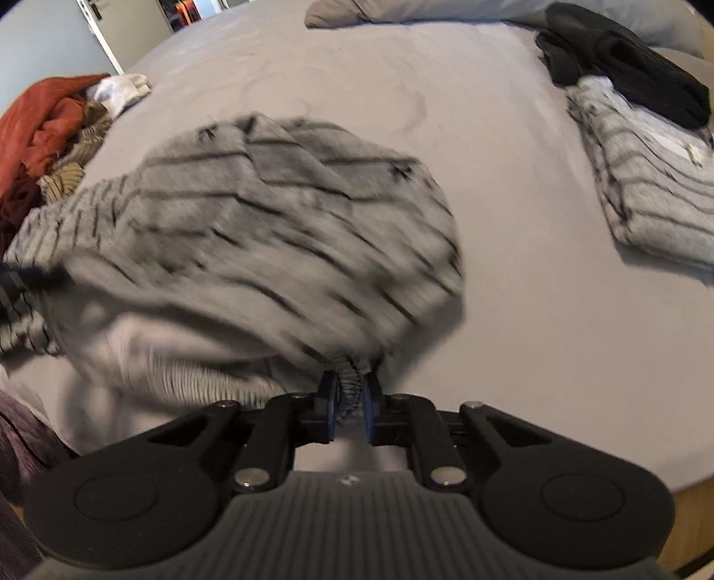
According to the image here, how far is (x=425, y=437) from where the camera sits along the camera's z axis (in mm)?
73

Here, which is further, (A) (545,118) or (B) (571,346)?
(A) (545,118)

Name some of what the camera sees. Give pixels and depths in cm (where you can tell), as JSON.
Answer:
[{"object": "grey bed sheet", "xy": [512, 312], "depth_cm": 20.7}, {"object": "grey pillow", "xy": [401, 11]}, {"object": "black garment", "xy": [625, 58]}, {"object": "folded striped garment", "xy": [646, 196]}]

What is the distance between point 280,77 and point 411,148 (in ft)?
0.949

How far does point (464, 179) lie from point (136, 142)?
50.4 cm

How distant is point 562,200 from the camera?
238 mm

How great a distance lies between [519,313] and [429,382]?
0.077 metres

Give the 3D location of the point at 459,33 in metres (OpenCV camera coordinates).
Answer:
(0.193, -0.478, 0.435)

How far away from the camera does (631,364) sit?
0.563ft

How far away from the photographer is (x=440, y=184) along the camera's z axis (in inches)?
10.50

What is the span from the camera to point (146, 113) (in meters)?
0.485

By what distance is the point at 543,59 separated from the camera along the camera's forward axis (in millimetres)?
364

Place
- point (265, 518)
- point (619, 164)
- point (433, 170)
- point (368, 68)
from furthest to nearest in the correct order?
point (368, 68)
point (433, 170)
point (619, 164)
point (265, 518)

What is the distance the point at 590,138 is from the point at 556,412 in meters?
0.246

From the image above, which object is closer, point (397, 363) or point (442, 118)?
point (397, 363)

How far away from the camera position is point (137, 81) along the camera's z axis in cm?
53.9

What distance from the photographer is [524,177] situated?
0.840ft

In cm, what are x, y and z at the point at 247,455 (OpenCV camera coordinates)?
(-2.2, 3.3, 6.4)
